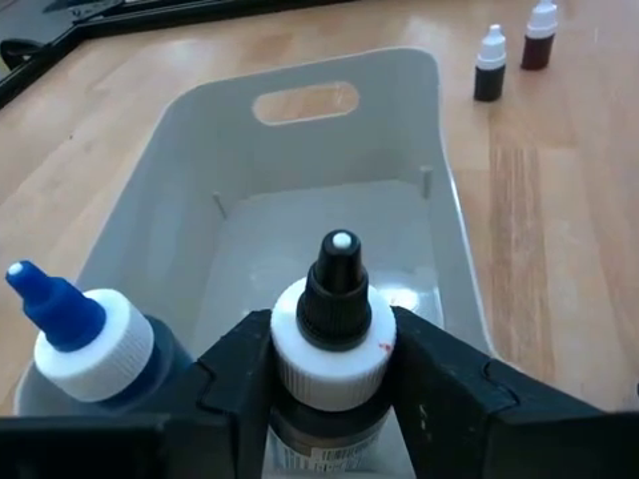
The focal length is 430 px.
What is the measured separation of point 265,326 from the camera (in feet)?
0.30

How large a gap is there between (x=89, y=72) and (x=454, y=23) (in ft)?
1.42

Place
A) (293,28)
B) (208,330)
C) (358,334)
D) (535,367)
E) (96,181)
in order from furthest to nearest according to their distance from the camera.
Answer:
(293,28)
(96,181)
(208,330)
(535,367)
(358,334)

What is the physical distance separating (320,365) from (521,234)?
18.4 cm

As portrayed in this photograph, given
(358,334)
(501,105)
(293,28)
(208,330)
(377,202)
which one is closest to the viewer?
(358,334)

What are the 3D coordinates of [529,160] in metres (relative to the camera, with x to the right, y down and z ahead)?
(0.126, -0.048, 0.270)

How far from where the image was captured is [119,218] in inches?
7.41

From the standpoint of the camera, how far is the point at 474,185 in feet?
0.86

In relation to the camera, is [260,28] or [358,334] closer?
[358,334]

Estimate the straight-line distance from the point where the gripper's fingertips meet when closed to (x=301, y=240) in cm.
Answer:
14.7

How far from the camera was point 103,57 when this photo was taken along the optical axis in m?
0.55

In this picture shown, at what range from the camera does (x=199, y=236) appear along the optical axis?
0.25 m

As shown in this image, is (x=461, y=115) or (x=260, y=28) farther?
(x=260, y=28)

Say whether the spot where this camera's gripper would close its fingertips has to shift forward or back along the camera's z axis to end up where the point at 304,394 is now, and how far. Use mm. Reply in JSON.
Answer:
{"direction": "back", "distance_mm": 23}

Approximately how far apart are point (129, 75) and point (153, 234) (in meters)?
0.37

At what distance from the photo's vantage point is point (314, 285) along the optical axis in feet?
0.27

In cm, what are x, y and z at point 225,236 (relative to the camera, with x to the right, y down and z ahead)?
(-6.0, -0.2, 26.9)

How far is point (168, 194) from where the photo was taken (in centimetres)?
22.8

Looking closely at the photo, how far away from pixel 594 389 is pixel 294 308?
0.15m

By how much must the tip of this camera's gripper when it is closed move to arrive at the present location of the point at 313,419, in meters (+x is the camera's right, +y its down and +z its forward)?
(-0.002, 0.017, -0.021)

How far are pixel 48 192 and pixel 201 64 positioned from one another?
22.1cm

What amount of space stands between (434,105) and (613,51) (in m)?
0.20

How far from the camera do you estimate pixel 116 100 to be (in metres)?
0.45

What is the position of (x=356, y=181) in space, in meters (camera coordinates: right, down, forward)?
(0.023, -0.037, 0.279)

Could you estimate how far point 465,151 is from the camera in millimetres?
287

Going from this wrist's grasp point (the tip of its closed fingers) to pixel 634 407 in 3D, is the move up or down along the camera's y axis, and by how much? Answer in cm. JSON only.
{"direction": "down", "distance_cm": 4.2}

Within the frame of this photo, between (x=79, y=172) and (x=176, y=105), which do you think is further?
(x=79, y=172)
